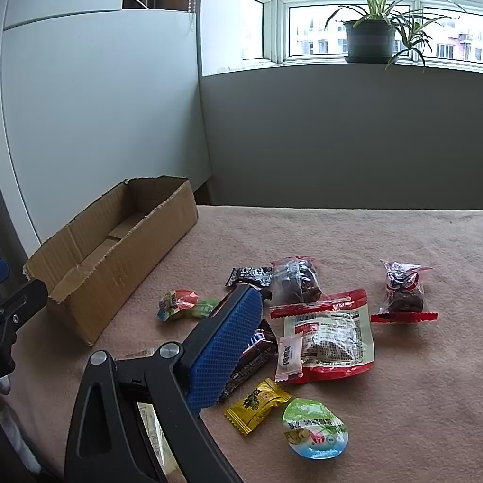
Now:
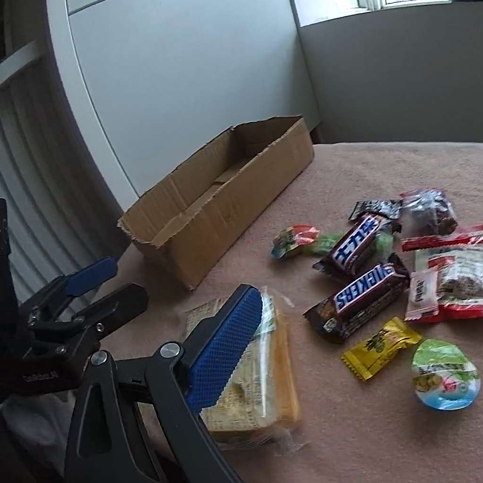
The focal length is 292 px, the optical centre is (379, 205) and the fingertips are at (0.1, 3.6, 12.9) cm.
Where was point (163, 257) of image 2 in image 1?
[63, 312]
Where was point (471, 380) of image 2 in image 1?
[339, 433]
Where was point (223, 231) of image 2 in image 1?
[115, 290]
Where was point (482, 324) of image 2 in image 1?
[346, 384]
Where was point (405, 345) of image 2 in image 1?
[277, 404]
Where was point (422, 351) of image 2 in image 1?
[290, 409]
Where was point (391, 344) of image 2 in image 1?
[264, 402]
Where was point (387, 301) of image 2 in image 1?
[258, 364]
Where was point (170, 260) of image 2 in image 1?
[70, 316]
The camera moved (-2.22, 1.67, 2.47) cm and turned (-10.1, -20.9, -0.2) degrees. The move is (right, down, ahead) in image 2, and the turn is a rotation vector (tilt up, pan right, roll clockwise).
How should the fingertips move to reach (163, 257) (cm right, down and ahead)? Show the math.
Match in image 1: (63, 312)
Lens distortion: too large to triangulate
Depth ≈ 20.6 cm
Right of the camera ≈ -19.4 cm
Down from the camera ≈ 4.7 cm
Offset = (right, down, depth) − fingertips = (-19.4, 4.7, 20.6) − (0.1, 3.6, 12.9) = (-19.5, 1.1, 7.7) cm
Between the fingers? no
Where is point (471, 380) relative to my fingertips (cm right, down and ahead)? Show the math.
Match in image 1: (339, 433)
Lens distortion: too large to triangulate
Depth ≈ 13.8 cm
Right of the camera ≈ 5.2 cm
Down from the camera ≈ 9.9 cm
Offset = (right, down, depth) − fingertips = (5.2, 9.9, 13.8) − (0.1, 3.6, 12.9) = (5.1, 6.3, 0.9) cm
Between the fingers? no
